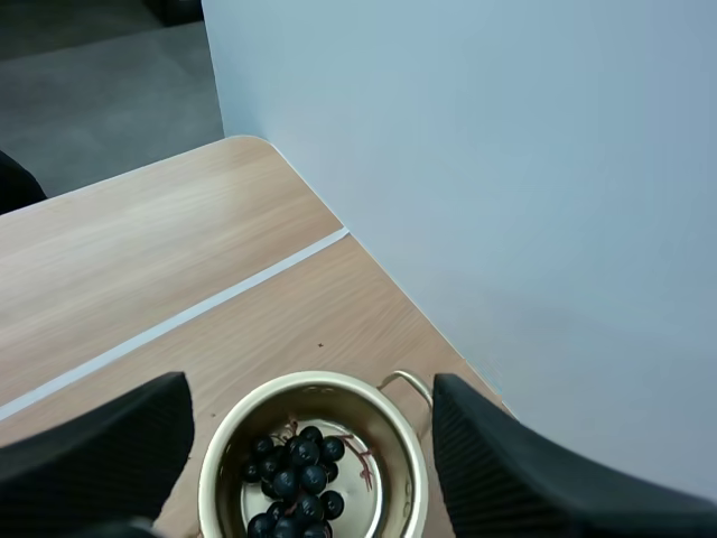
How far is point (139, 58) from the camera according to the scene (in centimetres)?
197.1

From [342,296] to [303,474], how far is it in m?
0.204

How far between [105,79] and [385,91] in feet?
6.521

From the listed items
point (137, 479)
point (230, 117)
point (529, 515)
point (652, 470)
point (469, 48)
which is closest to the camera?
point (529, 515)

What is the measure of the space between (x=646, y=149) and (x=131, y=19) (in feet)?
8.543

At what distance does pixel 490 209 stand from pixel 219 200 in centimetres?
35.1

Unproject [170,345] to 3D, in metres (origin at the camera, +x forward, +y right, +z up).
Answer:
(0.431, -0.190, -0.072)

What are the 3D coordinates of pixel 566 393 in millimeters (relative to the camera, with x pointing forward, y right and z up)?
(365, 174, -102)

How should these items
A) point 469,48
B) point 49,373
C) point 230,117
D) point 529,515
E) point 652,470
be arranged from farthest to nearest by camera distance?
point 230,117 → point 49,373 → point 652,470 → point 469,48 → point 529,515

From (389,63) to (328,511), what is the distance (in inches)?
14.25

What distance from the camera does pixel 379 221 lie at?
48.1 centimetres

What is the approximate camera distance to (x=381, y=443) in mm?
373

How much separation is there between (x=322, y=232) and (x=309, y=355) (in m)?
0.165

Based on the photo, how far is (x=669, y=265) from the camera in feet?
0.809

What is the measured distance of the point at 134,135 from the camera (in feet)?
5.557

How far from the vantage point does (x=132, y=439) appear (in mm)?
88

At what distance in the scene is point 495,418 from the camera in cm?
8.5

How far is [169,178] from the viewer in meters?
0.554

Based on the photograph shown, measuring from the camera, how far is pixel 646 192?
0.238m

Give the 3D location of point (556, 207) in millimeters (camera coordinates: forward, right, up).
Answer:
(290, 131, 44)

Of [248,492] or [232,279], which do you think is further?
[232,279]

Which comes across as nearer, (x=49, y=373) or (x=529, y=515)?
(x=529, y=515)
